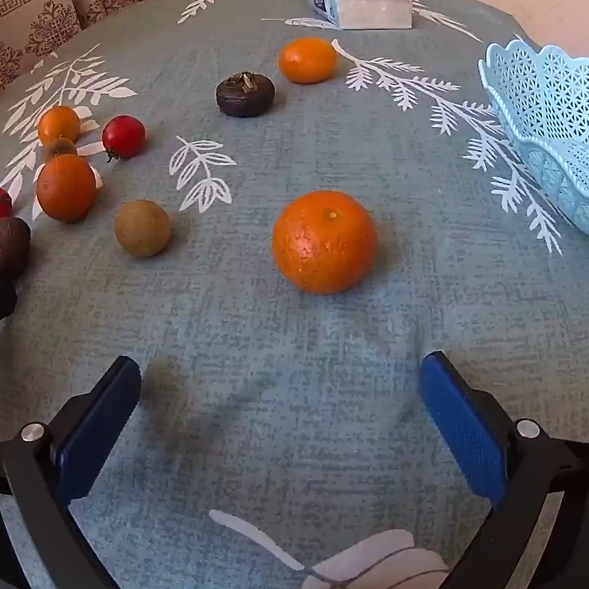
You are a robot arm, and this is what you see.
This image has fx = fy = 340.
Measured from the camera, the closer of the orange and the tissue pack is the orange.
Edge to edge, the orange spans 38 millimetres.
